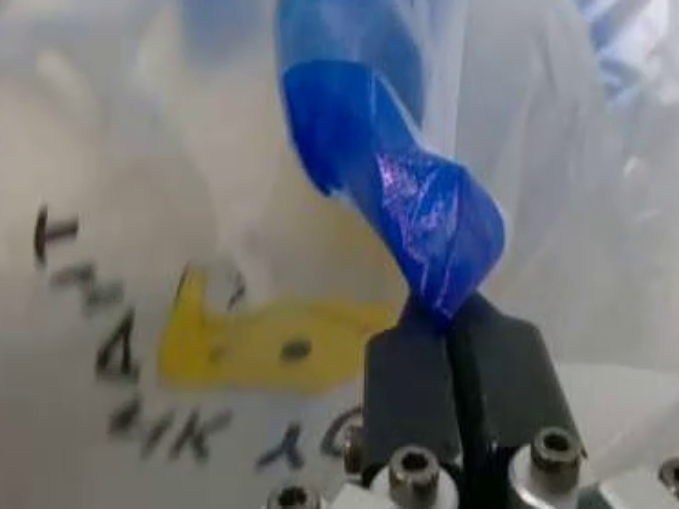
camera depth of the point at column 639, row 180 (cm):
30.8
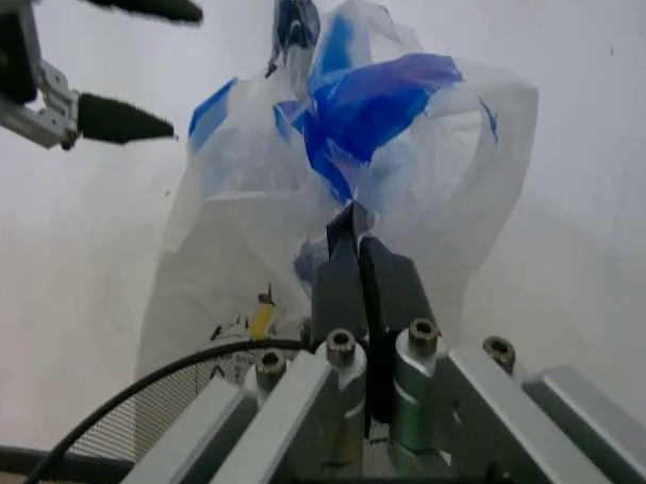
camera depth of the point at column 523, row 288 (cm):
45.1
